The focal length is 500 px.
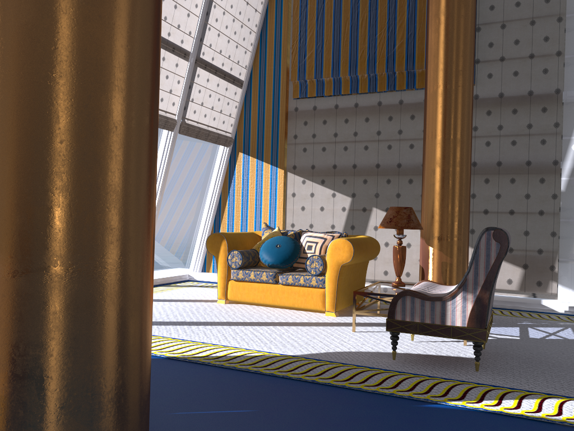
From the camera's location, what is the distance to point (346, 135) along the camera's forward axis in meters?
7.40

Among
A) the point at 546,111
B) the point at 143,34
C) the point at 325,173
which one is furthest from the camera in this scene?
the point at 325,173

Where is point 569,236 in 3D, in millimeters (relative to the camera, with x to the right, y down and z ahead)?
(3318, 192, 6063)

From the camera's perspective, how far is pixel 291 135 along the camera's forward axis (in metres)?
7.75

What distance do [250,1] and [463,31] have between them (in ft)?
12.2

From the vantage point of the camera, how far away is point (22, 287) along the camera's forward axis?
108 cm

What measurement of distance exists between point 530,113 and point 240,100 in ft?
14.0

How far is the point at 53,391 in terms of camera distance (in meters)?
1.10

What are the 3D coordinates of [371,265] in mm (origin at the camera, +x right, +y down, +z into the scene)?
(1069, 643, 7217)

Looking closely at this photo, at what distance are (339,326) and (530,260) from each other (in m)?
3.13

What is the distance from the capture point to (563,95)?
628cm

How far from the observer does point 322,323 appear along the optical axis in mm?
4788

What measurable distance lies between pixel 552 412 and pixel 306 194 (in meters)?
5.33

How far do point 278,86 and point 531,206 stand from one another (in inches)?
161

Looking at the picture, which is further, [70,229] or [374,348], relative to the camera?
[374,348]

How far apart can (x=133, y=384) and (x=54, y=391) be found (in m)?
0.20

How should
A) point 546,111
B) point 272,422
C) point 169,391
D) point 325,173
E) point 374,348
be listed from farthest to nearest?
point 325,173 > point 546,111 > point 374,348 > point 169,391 > point 272,422

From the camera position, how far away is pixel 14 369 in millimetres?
1075

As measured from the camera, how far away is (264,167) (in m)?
7.90

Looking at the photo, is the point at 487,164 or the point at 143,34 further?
the point at 487,164

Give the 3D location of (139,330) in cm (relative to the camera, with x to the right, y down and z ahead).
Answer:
(-40, 28, 127)

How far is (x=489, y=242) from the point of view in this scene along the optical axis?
325 centimetres

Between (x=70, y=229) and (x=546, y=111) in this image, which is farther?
(x=546, y=111)
